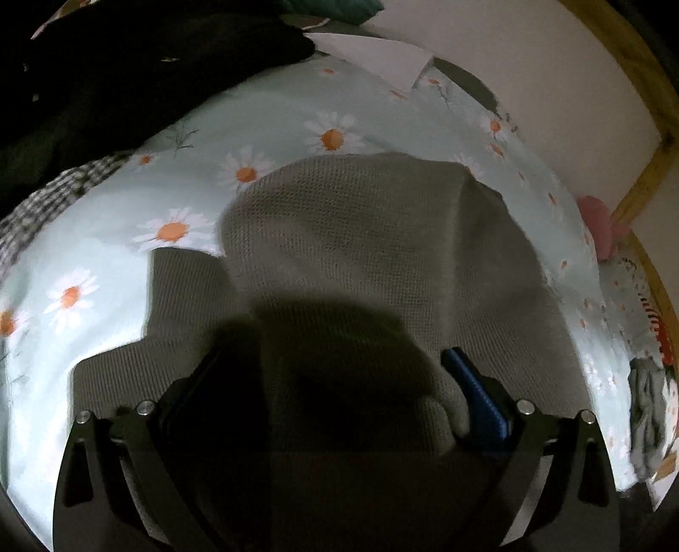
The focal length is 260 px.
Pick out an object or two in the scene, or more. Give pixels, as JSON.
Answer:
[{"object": "pale daisy-print bedsheet", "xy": [106, 255]}, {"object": "grey-brown knit sweater", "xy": [361, 238]}, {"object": "checked cloth", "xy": [51, 200]}]

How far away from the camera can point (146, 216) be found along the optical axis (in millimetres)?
157

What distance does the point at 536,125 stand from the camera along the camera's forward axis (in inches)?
27.54

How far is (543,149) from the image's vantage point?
769mm

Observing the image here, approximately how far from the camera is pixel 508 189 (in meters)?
0.303

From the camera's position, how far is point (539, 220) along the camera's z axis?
0.322 meters

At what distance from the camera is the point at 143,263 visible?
0.454ft
